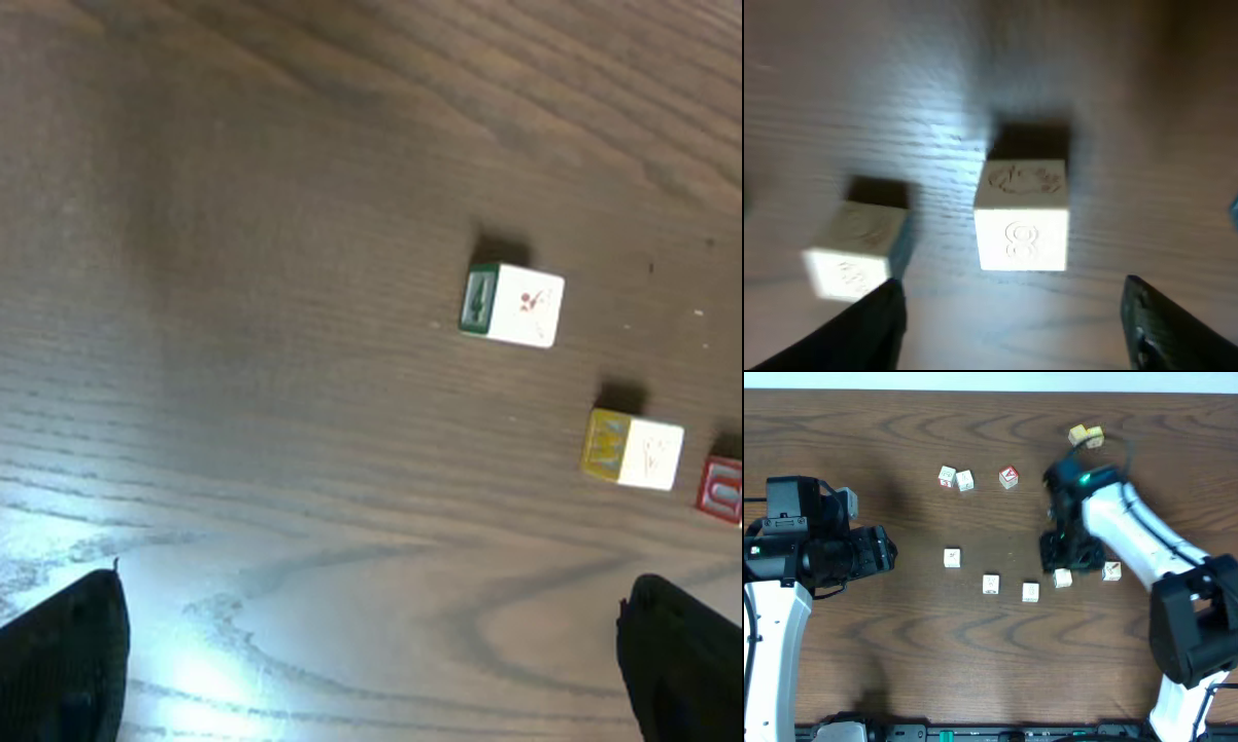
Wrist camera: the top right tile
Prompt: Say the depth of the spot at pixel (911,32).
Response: 10.4 cm

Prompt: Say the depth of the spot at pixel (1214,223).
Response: 13.4 cm

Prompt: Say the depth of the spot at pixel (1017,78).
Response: 10.9 cm

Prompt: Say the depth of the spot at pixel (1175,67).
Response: 10.1 cm

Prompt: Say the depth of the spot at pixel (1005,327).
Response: 18.9 cm

